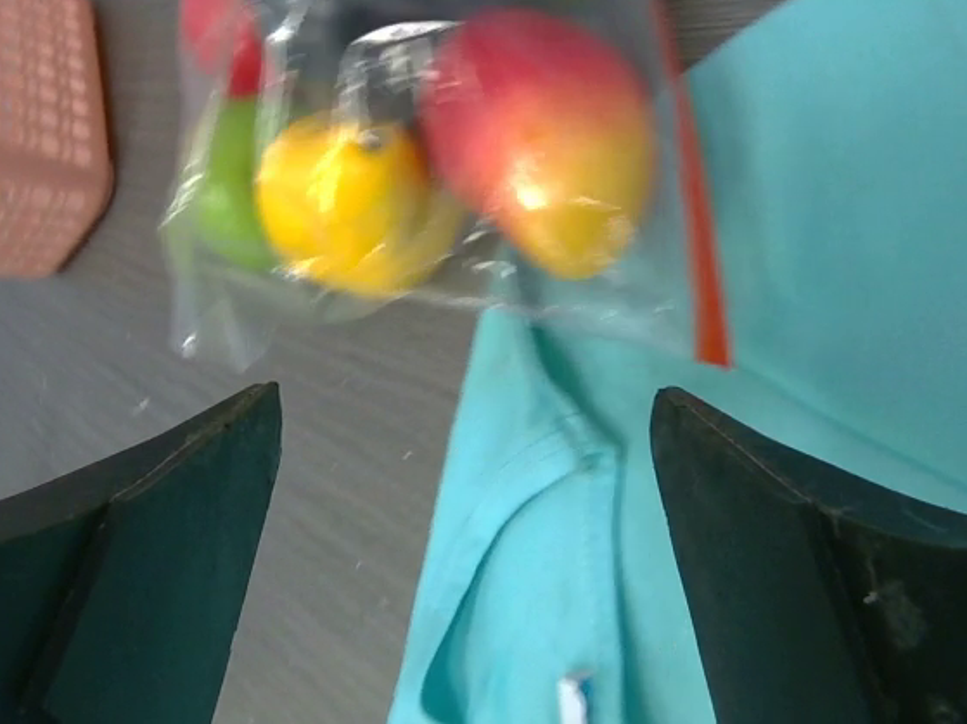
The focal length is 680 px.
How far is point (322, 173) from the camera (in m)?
0.217
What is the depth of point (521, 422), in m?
0.235
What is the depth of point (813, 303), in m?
0.189
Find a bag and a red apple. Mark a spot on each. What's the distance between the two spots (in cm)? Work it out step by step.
Bag: at (438, 106), depth ≈ 19.9 cm
Red apple: at (538, 123), depth ≈ 17.8 cm
Difference in the image plane ≈ 2.9 cm
Depth difference = 19.9 - 17.8 = 2.1 cm
Straight-line distance = sqrt(difference in the image plane^2 + depth difference^2) = sqrt(2.9^2 + 2.1^2) = 3.6 cm
